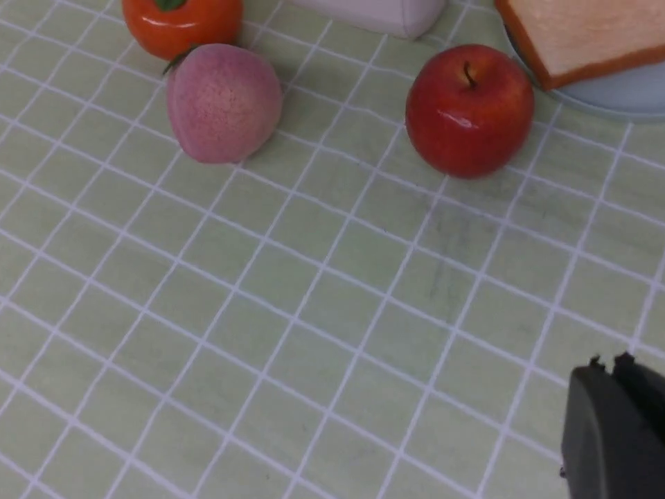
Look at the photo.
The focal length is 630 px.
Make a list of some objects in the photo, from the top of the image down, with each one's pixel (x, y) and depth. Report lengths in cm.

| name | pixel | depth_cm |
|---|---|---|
| pink peach | [224, 102] | 40.7 |
| red apple | [470, 109] | 37.4 |

